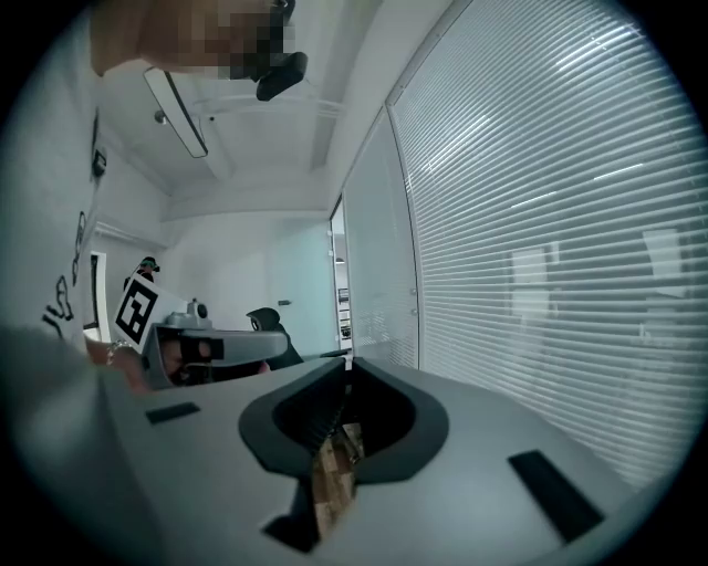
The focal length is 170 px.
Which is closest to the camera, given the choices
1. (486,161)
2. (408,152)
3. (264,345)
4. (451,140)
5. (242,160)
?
(264,345)

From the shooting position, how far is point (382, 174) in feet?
3.23

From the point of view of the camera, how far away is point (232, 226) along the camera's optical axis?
227.6cm

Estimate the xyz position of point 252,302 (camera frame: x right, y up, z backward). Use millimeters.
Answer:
(-1557, -376, -2299)

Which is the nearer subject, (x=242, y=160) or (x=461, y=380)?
(x=461, y=380)

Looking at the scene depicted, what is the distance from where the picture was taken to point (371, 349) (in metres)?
1.32

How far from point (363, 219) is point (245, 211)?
2.21 metres

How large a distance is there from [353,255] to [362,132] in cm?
112.4

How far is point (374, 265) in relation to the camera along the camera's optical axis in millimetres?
1194

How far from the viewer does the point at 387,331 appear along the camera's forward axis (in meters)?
1.04

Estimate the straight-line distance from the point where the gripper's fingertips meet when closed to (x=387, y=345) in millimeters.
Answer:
1039

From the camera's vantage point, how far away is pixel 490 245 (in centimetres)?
41.3

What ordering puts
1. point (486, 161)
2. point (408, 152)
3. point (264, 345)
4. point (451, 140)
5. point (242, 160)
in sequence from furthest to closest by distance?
point (242, 160) > point (408, 152) > point (451, 140) > point (486, 161) > point (264, 345)

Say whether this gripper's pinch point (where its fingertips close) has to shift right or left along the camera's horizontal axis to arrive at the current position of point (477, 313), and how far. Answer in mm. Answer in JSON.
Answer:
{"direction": "right", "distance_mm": 411}

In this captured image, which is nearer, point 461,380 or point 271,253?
point 461,380

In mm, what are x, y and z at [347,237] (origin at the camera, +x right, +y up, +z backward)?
(-72, 443, -1769)

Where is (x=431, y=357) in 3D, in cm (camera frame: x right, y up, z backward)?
(35.3, -36.5, -67.6)

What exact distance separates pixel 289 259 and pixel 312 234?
0.55 metres

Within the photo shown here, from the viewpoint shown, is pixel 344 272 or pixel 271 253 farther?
pixel 344 272

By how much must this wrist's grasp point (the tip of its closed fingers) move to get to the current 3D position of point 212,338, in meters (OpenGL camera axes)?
(-0.123, -0.003, -0.014)

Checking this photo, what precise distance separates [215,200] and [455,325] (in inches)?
139.05

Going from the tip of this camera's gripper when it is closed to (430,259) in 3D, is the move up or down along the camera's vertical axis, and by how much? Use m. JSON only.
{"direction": "up", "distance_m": 0.133}

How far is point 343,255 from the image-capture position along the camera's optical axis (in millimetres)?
2832

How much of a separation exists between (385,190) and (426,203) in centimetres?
40.1

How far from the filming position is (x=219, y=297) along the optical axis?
214.4cm

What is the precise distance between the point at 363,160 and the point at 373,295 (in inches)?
44.57

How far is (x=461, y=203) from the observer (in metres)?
0.49
